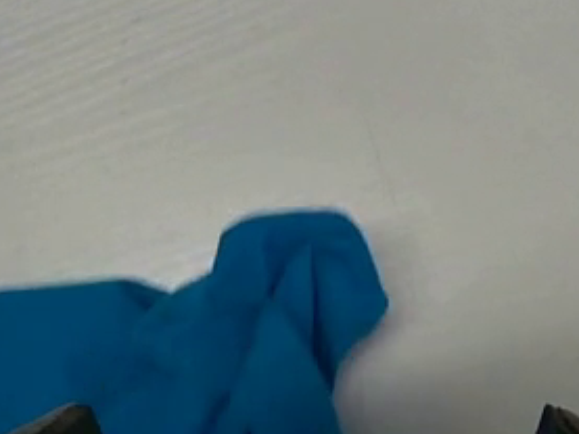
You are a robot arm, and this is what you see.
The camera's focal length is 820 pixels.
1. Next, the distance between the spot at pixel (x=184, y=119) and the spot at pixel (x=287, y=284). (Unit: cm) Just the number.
9.1
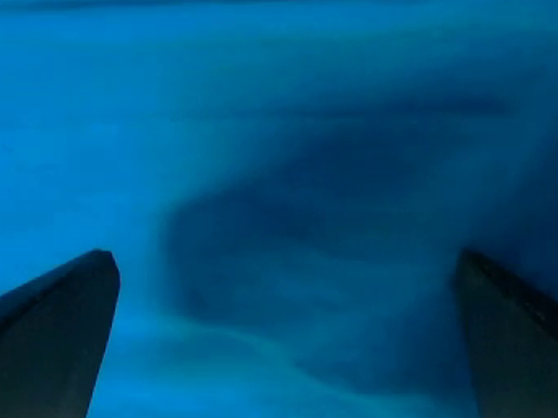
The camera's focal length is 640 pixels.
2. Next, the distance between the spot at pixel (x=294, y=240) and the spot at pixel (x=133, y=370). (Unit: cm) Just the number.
7.9
